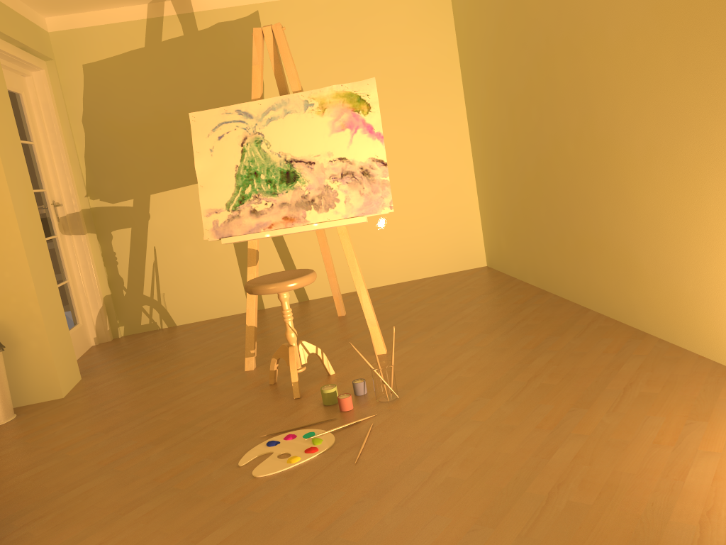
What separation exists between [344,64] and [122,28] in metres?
1.65

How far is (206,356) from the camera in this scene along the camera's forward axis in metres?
3.92

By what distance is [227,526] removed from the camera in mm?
1933

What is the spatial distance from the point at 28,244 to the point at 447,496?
2760mm

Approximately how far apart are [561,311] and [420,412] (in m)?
1.44

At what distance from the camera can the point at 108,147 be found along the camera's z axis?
4713 mm

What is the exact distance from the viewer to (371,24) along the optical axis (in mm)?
4844

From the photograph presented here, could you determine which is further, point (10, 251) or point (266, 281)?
point (10, 251)

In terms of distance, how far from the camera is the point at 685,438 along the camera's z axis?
1.99 m

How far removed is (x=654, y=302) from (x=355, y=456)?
160cm

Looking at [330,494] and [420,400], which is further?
[420,400]

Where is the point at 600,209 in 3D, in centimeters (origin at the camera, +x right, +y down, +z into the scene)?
(122, -32, 322)

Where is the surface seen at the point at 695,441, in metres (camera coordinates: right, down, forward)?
(1.04, 0.53, 1.97)

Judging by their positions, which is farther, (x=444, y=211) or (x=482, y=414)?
(x=444, y=211)

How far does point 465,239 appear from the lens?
205 inches

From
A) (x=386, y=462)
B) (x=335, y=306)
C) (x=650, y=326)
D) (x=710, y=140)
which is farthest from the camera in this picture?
(x=335, y=306)

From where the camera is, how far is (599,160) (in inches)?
124

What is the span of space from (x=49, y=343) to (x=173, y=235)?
1.55 m

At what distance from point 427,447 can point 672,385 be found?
0.98 m

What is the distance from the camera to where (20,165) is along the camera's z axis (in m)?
3.57

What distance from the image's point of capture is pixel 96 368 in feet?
13.4

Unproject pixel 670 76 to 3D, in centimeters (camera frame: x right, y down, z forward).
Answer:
(122, -78, 249)

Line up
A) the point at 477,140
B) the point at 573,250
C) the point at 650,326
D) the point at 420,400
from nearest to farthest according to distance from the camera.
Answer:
the point at 420,400
the point at 650,326
the point at 573,250
the point at 477,140
